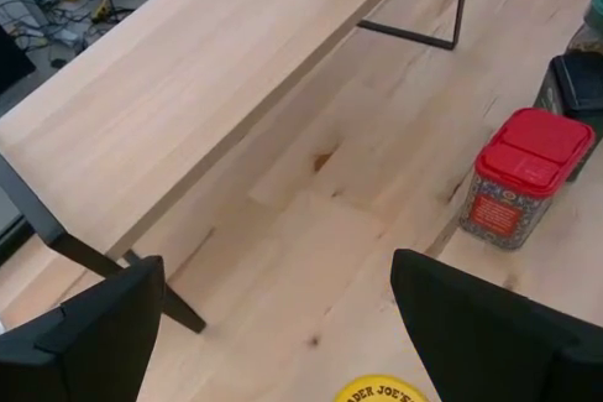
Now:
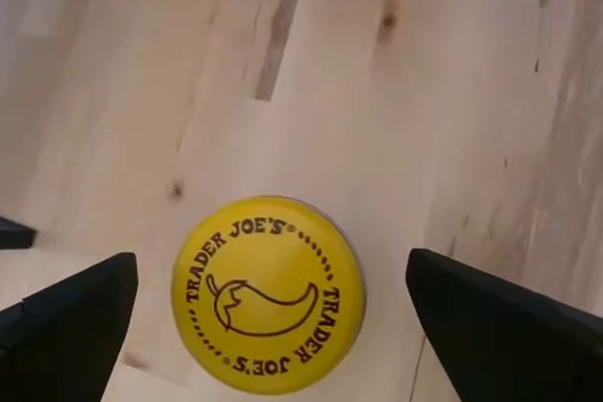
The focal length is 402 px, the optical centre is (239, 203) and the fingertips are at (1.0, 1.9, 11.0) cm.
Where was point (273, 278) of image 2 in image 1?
out of view
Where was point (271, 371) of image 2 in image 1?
out of view
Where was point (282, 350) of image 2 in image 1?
out of view
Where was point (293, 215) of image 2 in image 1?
[414, 396]
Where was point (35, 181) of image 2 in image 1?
[219, 290]
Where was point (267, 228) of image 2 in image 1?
[399, 397]
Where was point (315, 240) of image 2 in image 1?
out of view
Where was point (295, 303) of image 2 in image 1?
out of view
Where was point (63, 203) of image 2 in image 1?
[233, 314]
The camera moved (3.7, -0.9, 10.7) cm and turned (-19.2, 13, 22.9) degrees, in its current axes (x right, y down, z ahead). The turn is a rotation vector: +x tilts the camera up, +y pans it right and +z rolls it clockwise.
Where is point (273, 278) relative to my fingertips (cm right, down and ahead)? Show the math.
Same point in image 1: out of view, so can't triangulate
Depth by eye ≈ 9.5 cm
Right of the camera = (x − centre x) × depth ÷ focal length = (273 − 239) × 9.5 ÷ 402 = 0.8 cm
Down from the camera = (y − centre y) × depth ÷ focal length = (278 − 203) × 9.5 ÷ 402 = 1.8 cm
Offset = (right, down, depth) − fingertips = (0.8, 1.8, 9.5) − (1.0, 1.9, 11.0) = (-0.2, -0.1, -1.5) cm
Between the fingers? yes
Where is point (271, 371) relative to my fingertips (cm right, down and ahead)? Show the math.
Same point in image 1: out of view, so can't triangulate
Depth by eye ≈ 9.5 cm
Right of the camera = (x − centre x) × depth ÷ focal length = (271 − 239) × 9.5 ÷ 402 = 0.8 cm
Down from the camera = (y − centre y) × depth ÷ focal length = (371 − 203) × 9.5 ÷ 402 = 4.0 cm
Offset = (right, down, depth) − fingertips = (0.8, 4.0, 9.5) − (1.0, 1.9, 11.0) = (-0.2, 2.1, -1.5) cm
Between the fingers? maybe
